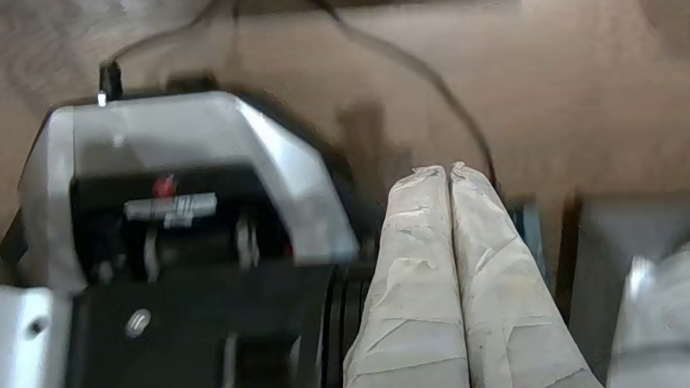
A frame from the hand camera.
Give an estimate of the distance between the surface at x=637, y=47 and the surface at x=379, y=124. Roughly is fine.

18 inches

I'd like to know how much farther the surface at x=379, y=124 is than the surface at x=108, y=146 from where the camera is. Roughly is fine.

8 inches

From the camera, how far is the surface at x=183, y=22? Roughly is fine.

35 inches

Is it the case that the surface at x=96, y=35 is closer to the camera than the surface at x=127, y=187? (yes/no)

no

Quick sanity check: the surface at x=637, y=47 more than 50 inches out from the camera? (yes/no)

no

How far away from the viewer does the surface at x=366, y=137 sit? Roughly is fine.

36 inches

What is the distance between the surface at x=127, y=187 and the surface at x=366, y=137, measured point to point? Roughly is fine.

16 inches

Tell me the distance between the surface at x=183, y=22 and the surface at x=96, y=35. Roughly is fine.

6 inches

